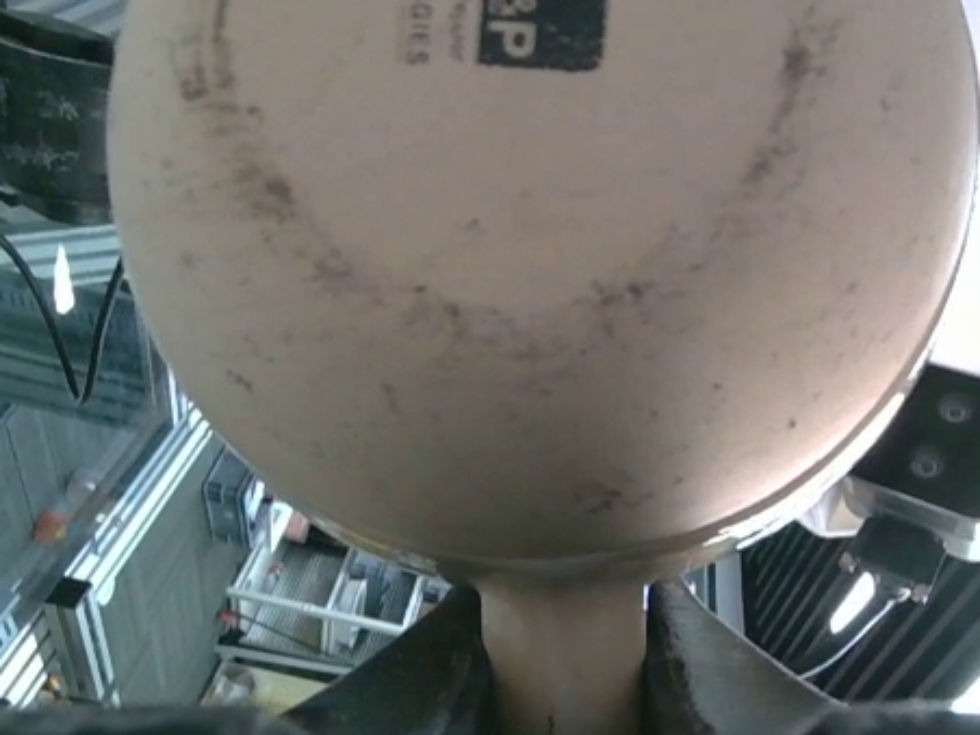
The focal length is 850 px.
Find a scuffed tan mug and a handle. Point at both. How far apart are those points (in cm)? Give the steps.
Scuffed tan mug: at (545, 239), depth ≈ 7.0 cm
Handle: at (564, 642), depth ≈ 9.0 cm
Difference in the image plane ≈ 3.8 cm
Depth difference = 9.0 − 7.0 = 2.0 cm
Total distance = √(difference in the image plane² + depth difference²) = √(3.8² + 2.0²) = 4.3 cm
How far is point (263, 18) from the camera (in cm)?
7.0
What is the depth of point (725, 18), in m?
0.070
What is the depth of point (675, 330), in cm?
7.1
